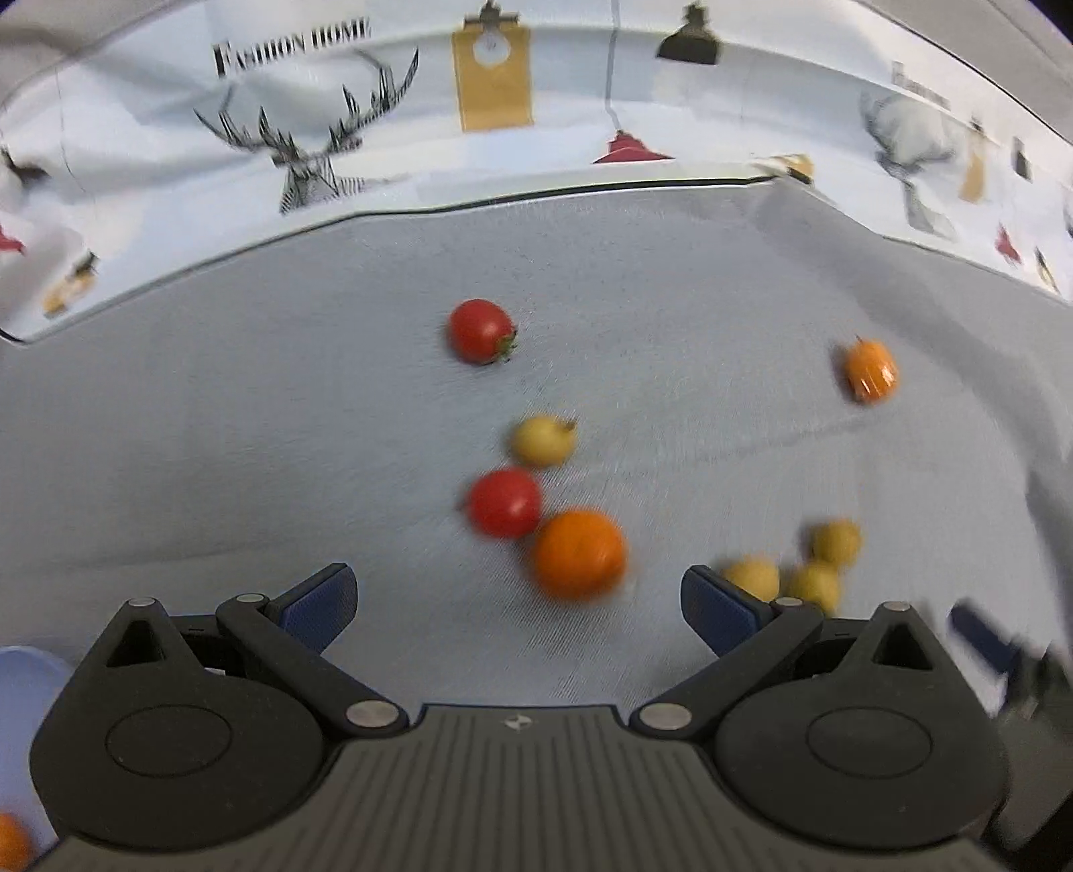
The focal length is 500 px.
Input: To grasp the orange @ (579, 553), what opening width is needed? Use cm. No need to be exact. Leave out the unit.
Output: 4
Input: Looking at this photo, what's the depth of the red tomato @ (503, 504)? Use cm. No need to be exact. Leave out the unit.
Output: 20
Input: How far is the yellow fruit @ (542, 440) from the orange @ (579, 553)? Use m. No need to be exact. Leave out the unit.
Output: 0.05
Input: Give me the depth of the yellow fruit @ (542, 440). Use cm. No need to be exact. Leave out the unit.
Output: 21
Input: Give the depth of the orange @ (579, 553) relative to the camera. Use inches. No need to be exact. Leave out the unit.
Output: 7
